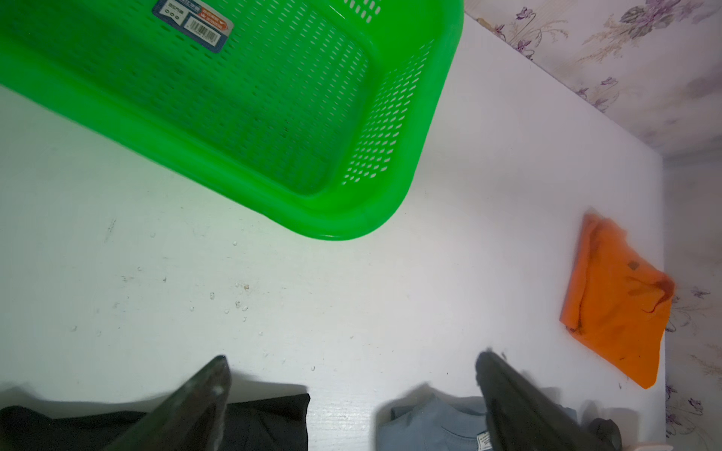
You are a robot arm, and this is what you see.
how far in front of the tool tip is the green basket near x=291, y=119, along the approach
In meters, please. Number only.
0.205
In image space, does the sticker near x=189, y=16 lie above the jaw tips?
yes
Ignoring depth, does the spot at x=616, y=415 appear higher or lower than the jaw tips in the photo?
lower
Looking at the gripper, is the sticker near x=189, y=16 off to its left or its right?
left
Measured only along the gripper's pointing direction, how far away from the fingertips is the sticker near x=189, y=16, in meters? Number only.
0.213
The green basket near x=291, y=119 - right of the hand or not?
no
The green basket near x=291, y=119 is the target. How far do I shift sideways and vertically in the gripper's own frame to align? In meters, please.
0.064 to the left / 0.060 up
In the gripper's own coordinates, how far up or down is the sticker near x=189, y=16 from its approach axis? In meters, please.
0.139 up
